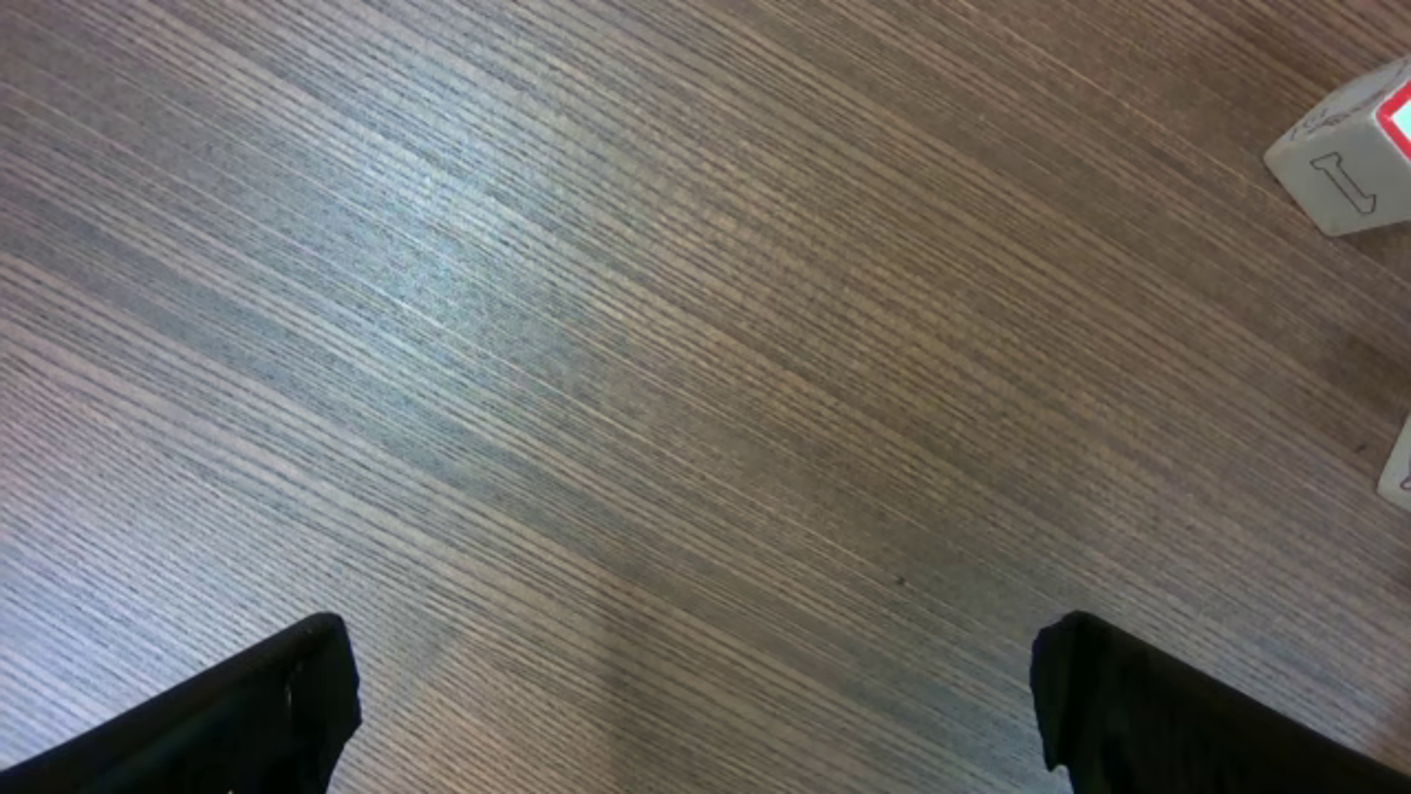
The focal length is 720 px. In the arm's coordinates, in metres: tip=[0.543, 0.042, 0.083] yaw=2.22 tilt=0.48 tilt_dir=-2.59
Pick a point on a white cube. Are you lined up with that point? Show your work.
White cube: pixel (1339, 162)
Spot straight below the gripper: (685, 532)
Offset right in the image: about 0.161 m
Offset up in the image: about 0.096 m
Image right, in the arm's axes = (cos(yaw), sin(yaw)) = (cos(2.22), sin(2.22)) = (-0.605, 0.797)
Image up, in the arm's axes = (-sin(yaw), cos(yaw)) = (-0.797, -0.605)
Move = offset right * image right + offset up * image up = 0.161 * (-0.605, 0.797) + 0.096 * (-0.797, -0.605) = (-0.174, 0.070) m
New position = tip + move = (0.543, 0.042) + (-0.174, 0.070) = (0.369, 0.112) m
Length of the move = sqrt((-0.174)^2 + 0.070^2) = 0.188 m
Lined up (within 0.02 m)? 0.188 >= 0.02, so no
